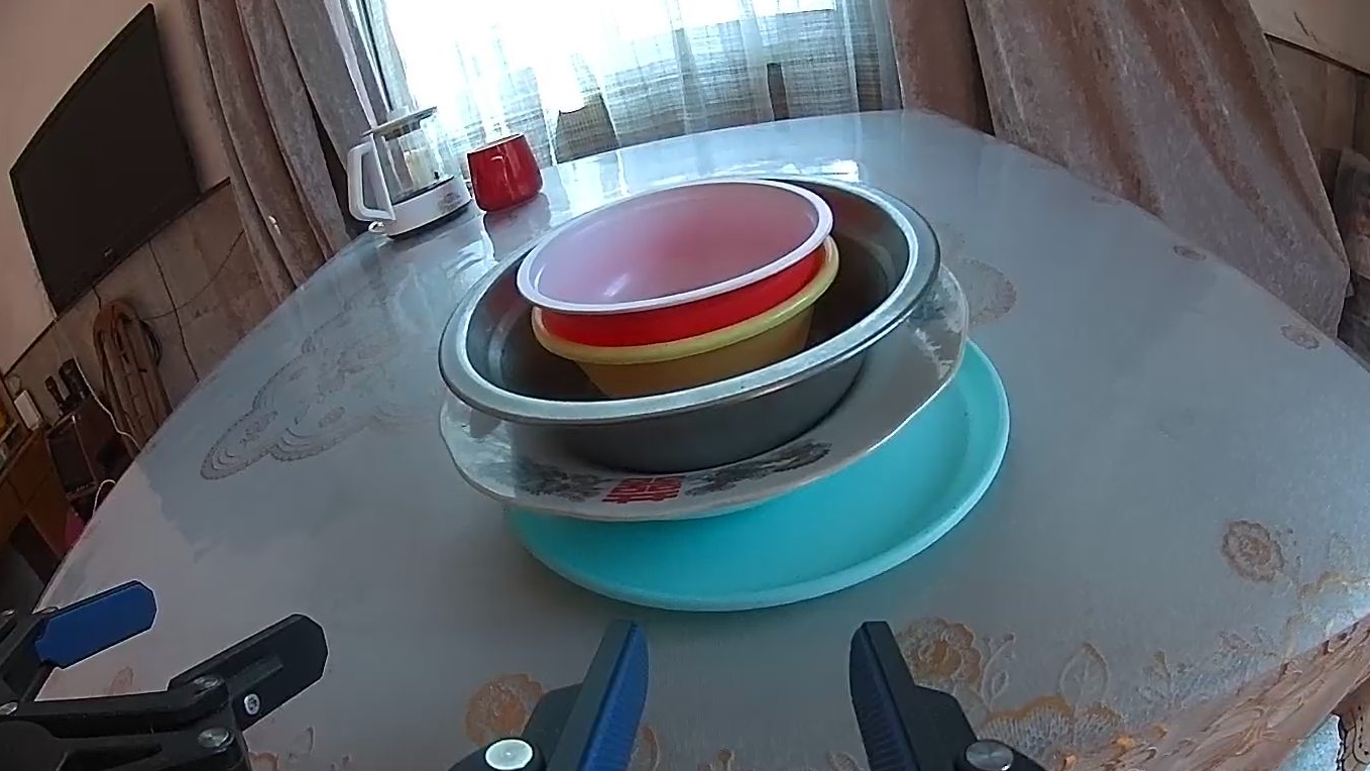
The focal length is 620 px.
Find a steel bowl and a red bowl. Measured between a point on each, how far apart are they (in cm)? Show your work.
Steel bowl: pixel (668, 425), depth ~ 15.4 cm
Red bowl: pixel (735, 306), depth ~ 17.8 cm
Gap in the image plane ~ 4.0 cm
Depth gap = 17.8 - 15.4 = 2.4 cm
Straight-line distance = sqrt(gap in the image plane**2 + depth gap**2) = sqrt(4.0**2 + 2.4**2) = 4.7 cm
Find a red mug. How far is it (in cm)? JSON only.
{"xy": [505, 174], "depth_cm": 64.9}
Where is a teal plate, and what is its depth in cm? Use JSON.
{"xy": [881, 512], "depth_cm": 19.9}
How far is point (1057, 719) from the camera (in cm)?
13.6
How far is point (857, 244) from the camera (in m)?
0.221
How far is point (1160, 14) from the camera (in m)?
0.696
